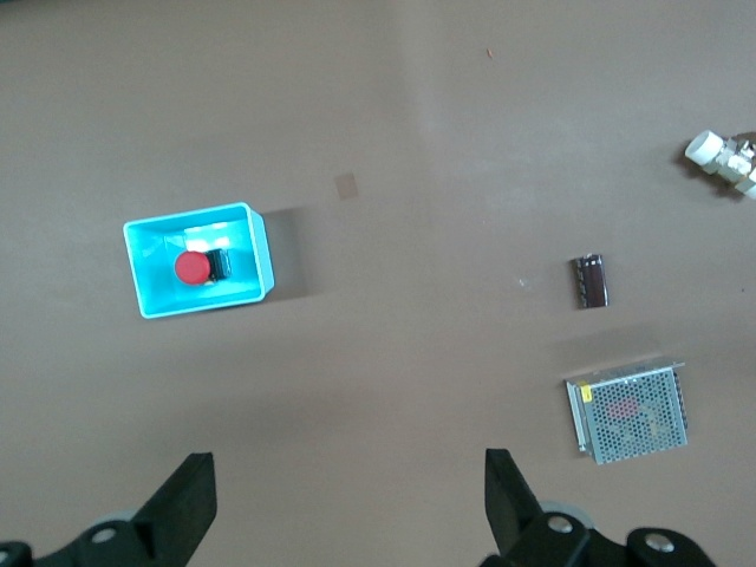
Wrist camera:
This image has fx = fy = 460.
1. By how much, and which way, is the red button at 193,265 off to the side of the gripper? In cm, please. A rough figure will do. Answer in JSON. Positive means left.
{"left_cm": 20}
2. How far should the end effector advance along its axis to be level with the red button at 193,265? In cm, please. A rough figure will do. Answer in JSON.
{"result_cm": 34}
